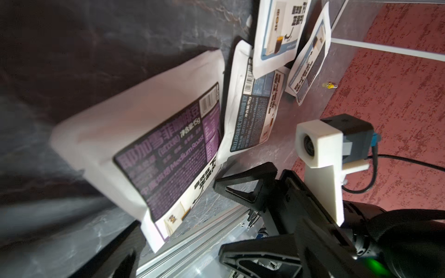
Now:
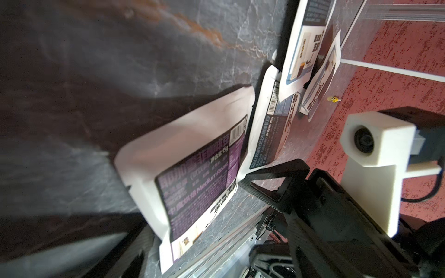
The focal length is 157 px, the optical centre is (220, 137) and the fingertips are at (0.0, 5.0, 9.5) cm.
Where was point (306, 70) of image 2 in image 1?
[286, 45]
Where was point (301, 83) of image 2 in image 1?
[283, 62]
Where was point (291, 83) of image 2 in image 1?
[268, 60]
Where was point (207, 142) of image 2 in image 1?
[172, 115]
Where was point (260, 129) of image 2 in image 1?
[237, 110]
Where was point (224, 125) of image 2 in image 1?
[189, 95]
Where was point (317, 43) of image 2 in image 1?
[297, 16]
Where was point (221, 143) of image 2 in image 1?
[190, 115]
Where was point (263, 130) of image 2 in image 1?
[241, 111]
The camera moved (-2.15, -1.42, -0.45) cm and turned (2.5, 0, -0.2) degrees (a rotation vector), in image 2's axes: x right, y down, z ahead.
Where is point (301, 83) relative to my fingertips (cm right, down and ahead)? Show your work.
Match in image 1: (283, 62)
Lens distortion: small
Without the rotation = (283, 62) rotated by (-2.5, 0, 0.2) degrees = (282, 70)
Parallax in x = 282 - 301 = -19 px
Pixels from centre = 282 - 220 = 62 px
Depth = (focal length * move right - pixels from centre * move ahead) / parallax = (157 * (-2.15) - 62 * (-0.45)) / (-19) = (-337.55 - (-27.9)) / (-19) = -309.65 / (-19) = 16.3 cm
Right of the camera ~ 8.4 cm
Down from the camera ~ -5.3 cm
Offset = (right, down, depth) - fingertips = (8.4, -5.3, 16.3) - (0.0, 5.0, 9.5) = (8.4, -10.3, 6.8) cm
If I closed now, would that point be between the fingertips? no
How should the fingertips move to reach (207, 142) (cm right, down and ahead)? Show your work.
Match in image 1: (172, 115)
Lens distortion: small
Without the rotation = (172, 115) rotated by (-2.5, 0, 0.2) degrees = (172, 122)
Parallax in x = 172 - 207 = -35 px
Pixels from centre = 172 - 220 = -48 px
Depth = (focal length * move right - pixels from centre * move ahead) / parallax = (157 * (-2.15) - (-48) * (-0.45)) / (-35) = (-337.55 - 21.6) / (-35) = -359.15 / (-35) = 10.3 cm
Right of the camera = (x - centre x) * depth / focal length = (207 - 220) * 10.3 / 157 = -0.9 cm
Down from the camera = (y - centre y) * depth / focal length = (142 - 137) * 10.3 / 157 = 0.3 cm
Offset = (right, down, depth) - fingertips = (-0.9, 0.3, 10.3) - (0.0, 5.0, 9.5) = (-0.9, -4.7, 0.8) cm
If I closed now, would that point be between the fingertips? no
